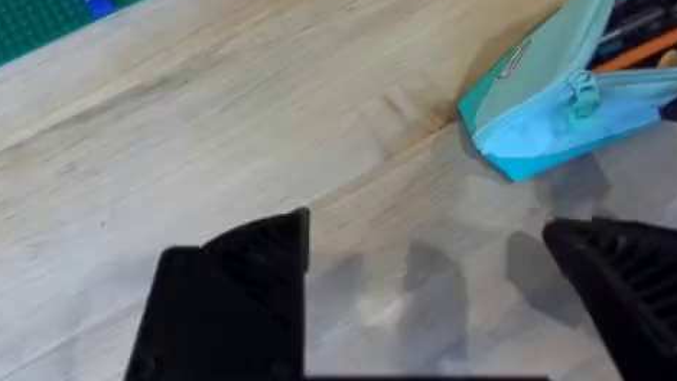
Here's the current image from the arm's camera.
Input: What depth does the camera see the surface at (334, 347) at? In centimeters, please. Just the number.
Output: 36.1
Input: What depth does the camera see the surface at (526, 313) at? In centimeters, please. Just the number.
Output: 38.7
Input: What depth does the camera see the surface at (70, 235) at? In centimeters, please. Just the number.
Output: 34.8
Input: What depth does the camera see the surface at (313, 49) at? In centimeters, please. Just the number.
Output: 40.3
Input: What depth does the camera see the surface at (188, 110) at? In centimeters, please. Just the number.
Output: 37.8
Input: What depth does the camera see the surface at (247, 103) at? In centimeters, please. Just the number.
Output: 38.6
